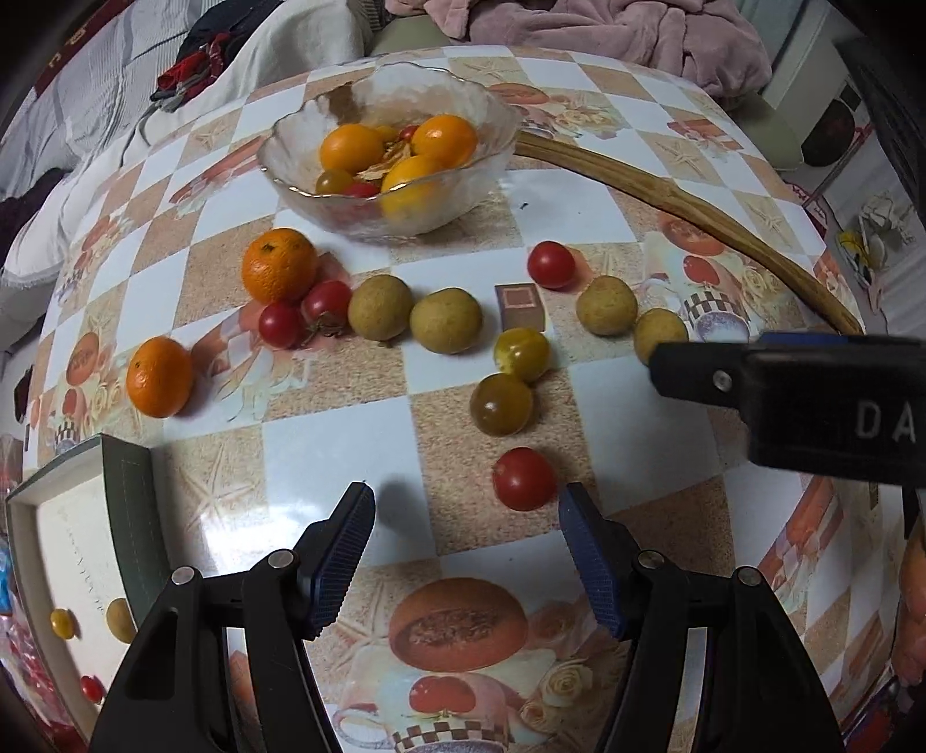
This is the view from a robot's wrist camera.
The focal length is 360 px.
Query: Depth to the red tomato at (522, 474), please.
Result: 0.115 m.
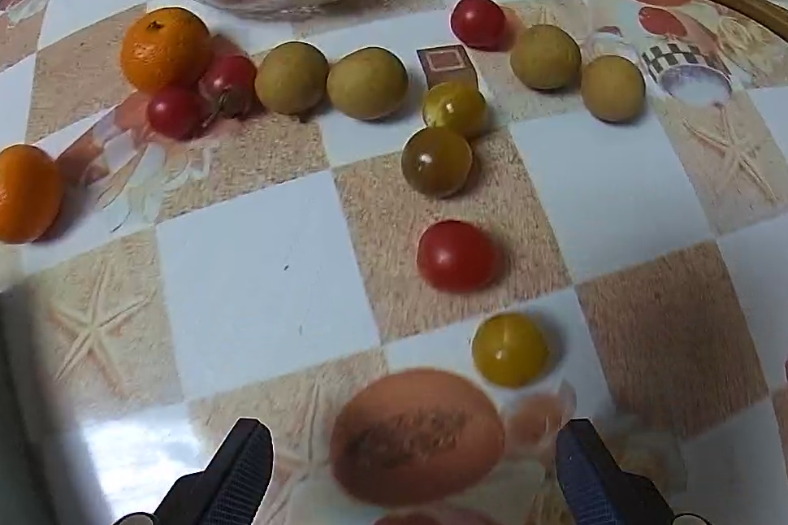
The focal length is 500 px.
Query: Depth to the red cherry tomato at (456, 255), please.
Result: 0.142 m.
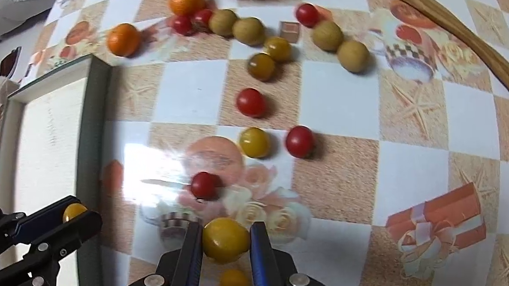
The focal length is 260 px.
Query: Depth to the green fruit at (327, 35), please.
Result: 0.180 m.
